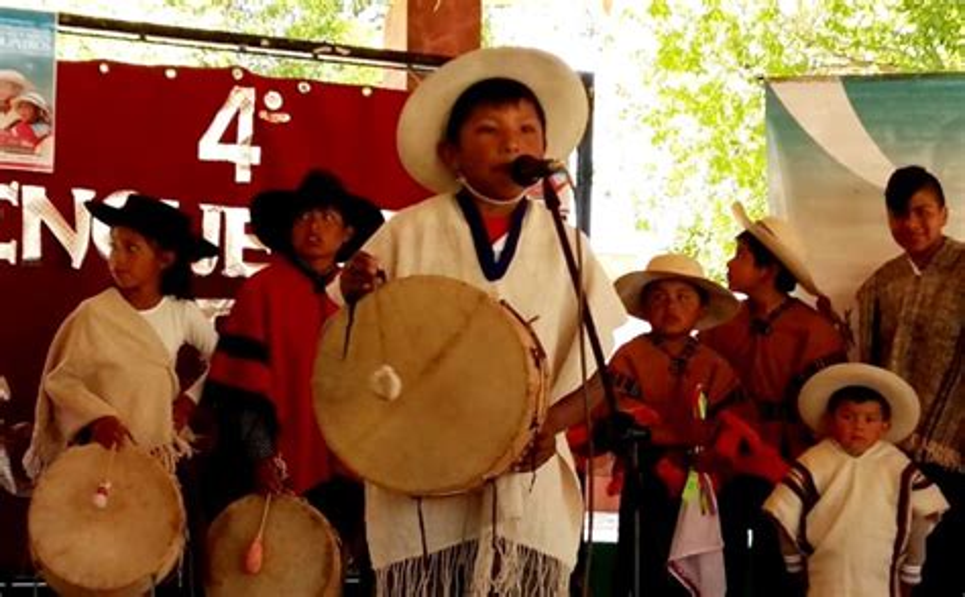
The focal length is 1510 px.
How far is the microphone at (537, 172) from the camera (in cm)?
265.4
